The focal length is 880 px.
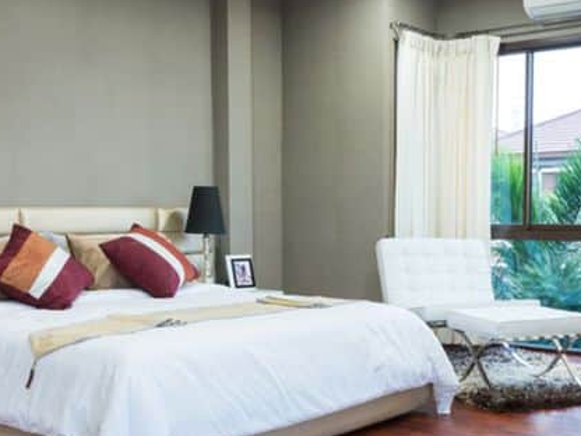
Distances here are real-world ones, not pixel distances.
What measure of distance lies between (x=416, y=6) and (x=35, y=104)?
288 cm

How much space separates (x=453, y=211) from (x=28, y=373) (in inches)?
154

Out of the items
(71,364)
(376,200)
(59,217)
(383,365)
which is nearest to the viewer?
(71,364)

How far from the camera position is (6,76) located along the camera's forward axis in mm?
5111

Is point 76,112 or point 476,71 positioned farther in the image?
point 476,71

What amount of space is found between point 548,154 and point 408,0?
1503 millimetres

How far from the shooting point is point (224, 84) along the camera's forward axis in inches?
247

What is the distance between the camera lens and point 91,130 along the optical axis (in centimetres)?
554

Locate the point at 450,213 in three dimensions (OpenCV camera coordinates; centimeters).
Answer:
(118, -3, 648)

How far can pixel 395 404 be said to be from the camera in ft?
13.9

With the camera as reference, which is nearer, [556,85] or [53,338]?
[53,338]

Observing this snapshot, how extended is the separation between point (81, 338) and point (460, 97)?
4.04m

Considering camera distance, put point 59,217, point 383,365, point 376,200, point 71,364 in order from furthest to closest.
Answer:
1. point 376,200
2. point 59,217
3. point 383,365
4. point 71,364

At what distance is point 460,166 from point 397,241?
1182 millimetres

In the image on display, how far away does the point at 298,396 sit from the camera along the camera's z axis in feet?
11.7

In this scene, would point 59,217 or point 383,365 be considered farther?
point 59,217

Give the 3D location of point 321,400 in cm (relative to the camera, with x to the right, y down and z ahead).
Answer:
(13, 77, 367)

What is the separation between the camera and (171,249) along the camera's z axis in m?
5.20

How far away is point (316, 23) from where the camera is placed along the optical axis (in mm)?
6650

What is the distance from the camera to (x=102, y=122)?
5612 mm

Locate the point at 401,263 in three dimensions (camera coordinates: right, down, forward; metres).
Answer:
(0.70, 0.29, 5.56)

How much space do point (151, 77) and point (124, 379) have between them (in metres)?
3.31

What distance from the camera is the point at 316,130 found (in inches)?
262
